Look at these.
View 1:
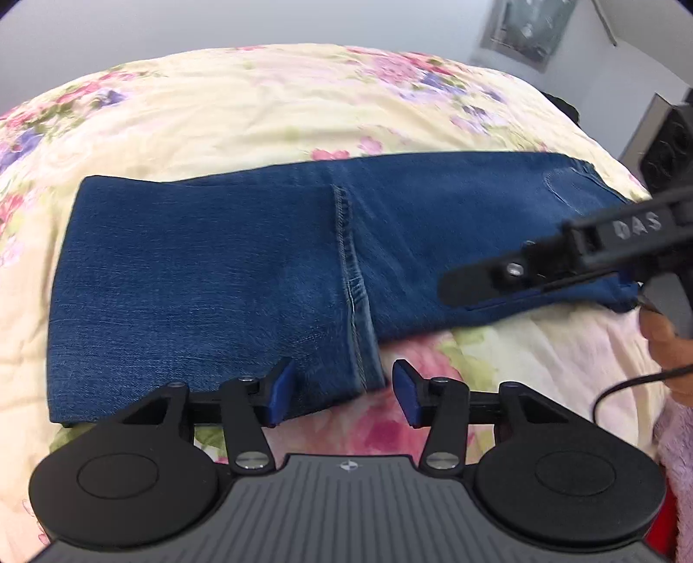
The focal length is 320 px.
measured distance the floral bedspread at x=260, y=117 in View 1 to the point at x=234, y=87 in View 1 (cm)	13
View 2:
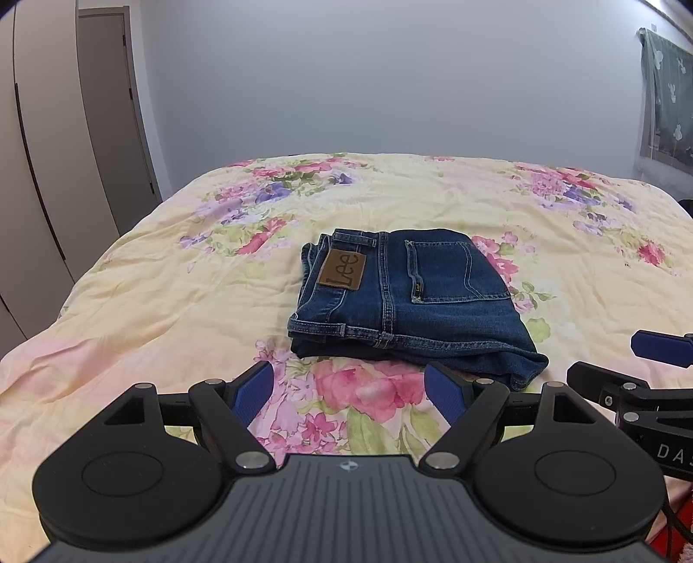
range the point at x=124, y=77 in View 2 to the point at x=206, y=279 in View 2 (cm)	265
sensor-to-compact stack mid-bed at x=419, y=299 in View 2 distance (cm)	35
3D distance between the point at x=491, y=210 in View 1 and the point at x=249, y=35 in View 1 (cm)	172
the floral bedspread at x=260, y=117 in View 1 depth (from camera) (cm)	35
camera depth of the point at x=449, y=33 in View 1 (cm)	154
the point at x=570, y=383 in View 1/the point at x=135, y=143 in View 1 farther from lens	point at x=135, y=143 in View 1
